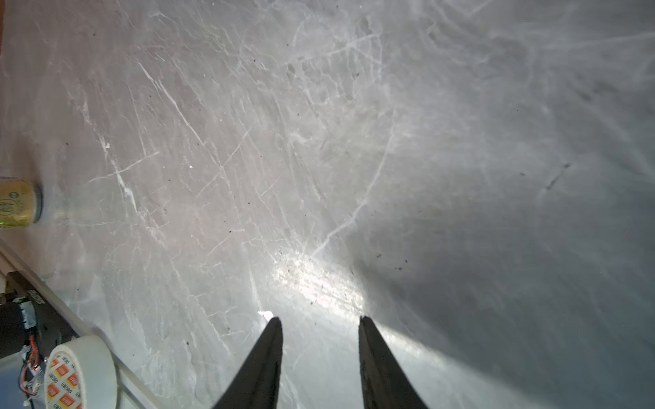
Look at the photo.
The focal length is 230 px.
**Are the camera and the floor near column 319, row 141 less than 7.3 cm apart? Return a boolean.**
False

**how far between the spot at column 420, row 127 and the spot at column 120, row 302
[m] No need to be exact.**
Just about 0.31 m.

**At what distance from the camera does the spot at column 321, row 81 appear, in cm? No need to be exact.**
14 cm.

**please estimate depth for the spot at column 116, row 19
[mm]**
Estimated at 243 mm.

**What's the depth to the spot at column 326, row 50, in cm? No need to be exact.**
14 cm from the camera.

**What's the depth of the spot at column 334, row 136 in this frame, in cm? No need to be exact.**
It's 14 cm away.

